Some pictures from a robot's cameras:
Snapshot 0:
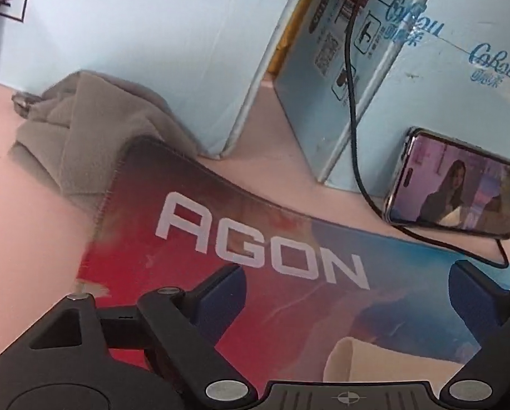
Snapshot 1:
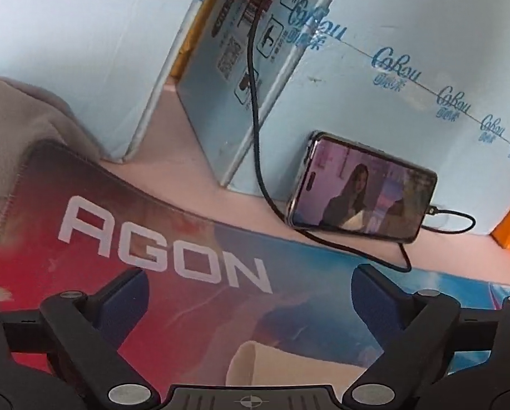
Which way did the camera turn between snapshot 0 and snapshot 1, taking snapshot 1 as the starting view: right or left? left
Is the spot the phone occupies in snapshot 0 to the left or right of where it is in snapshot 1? right
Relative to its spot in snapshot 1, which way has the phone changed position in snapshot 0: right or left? right
